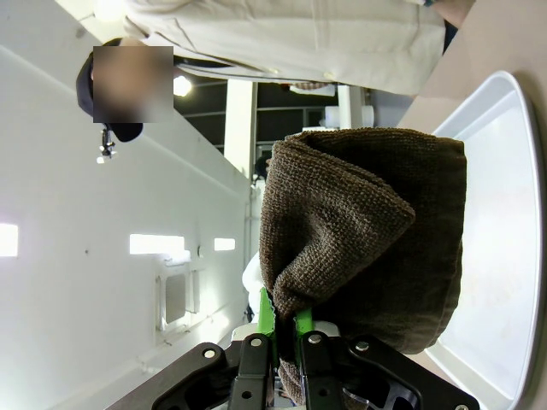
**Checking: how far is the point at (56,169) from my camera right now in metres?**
1.75 m

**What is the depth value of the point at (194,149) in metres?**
3.69 m

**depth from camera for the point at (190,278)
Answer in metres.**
3.40 m

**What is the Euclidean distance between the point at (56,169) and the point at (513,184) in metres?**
2.25 m

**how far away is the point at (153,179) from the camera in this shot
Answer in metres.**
2.85 m

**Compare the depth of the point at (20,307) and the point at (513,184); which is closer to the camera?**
the point at (513,184)

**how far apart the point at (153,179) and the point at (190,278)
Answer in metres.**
1.21 m

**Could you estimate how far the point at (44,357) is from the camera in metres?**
1.45 m

